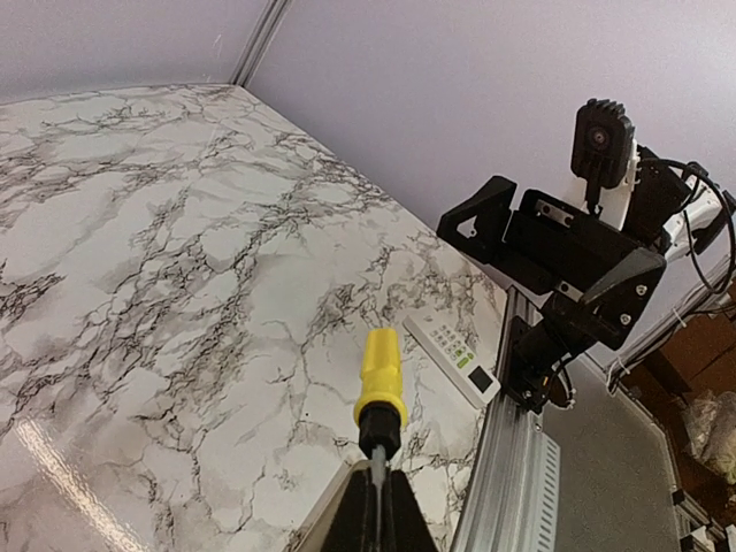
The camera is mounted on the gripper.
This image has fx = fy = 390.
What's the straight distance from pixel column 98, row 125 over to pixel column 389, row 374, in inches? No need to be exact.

Around 20 in.

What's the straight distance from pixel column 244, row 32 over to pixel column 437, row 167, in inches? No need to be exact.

Around 19 in.

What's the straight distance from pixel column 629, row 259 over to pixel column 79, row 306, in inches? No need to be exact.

Around 15 in.

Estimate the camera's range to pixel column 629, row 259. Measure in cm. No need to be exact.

Around 19 cm.

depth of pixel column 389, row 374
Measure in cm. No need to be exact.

Around 15 cm.

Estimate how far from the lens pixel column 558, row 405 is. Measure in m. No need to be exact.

Around 0.51 m.

